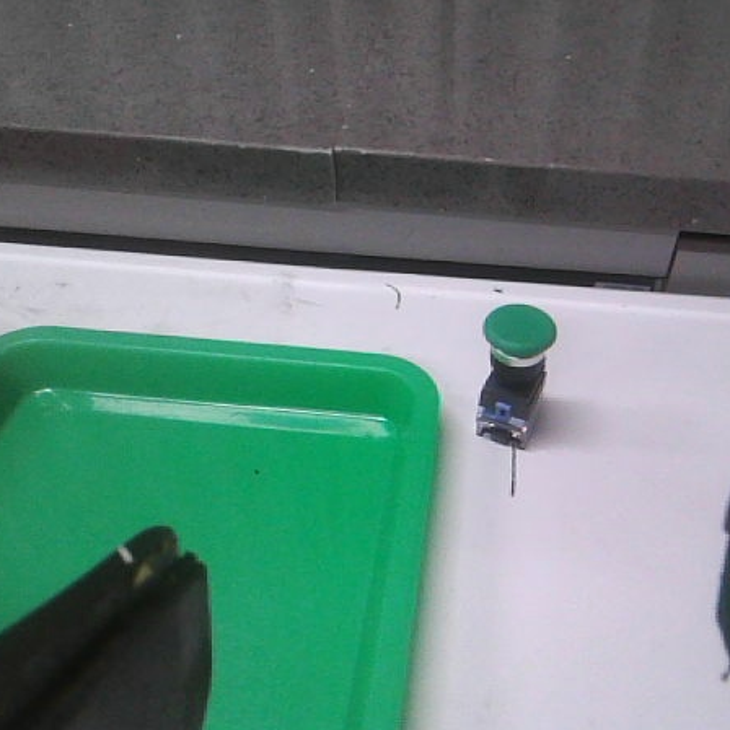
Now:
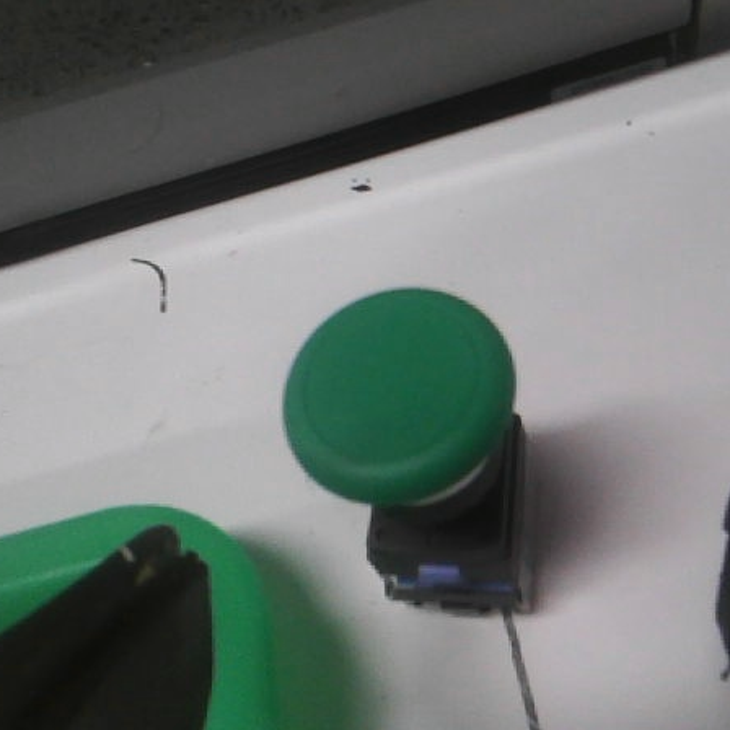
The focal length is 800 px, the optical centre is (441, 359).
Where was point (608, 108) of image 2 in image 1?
[618, 297]
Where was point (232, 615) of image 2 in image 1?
[427, 395]
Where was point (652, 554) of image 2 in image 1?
[575, 446]
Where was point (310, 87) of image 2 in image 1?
[494, 241]
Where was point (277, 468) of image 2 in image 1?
[436, 376]
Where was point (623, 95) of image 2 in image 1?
[626, 294]
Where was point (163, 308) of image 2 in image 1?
[397, 307]
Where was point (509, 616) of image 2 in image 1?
[514, 447]
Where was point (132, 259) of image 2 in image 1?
[387, 284]
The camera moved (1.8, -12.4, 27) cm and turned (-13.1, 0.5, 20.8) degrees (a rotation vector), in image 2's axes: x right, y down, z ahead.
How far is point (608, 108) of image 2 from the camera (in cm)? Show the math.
Match in image 1: (618, 297)
Lens distortion: small
Without the rotation = (618, 297) rotated by (13.1, -0.5, -20.8) degrees = (551, 48)
Shift in y = 48 - 108 = -60 px
Pixels from centre = 48 - 359 = -311 px
Depth = (focal length × move down - pixels from centre × move ahead) / shift = (800 × (-12.4) - (-311) × 27) / (-60) = (-9920 - (-8397)) / (-60) = -1523 / (-60) = 25.4 cm
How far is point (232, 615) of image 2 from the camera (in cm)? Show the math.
Match in image 1: (427, 395)
Lens distortion: small
Without the rotation = (427, 395) rotated by (13.1, -0.5, -20.8) degrees = (400, 218)
Shift in y = 218 - 615 = -397 px
Pixels from centre = 218 - 359 = -141 px
Depth = (focal length × move down - pixels from centre × move ahead) / shift = (800 × (-12.4) - (-141) × 27) / (-397) = (-9920 - (-3807)) / (-397) = -6113 / (-397) = 15.4 cm
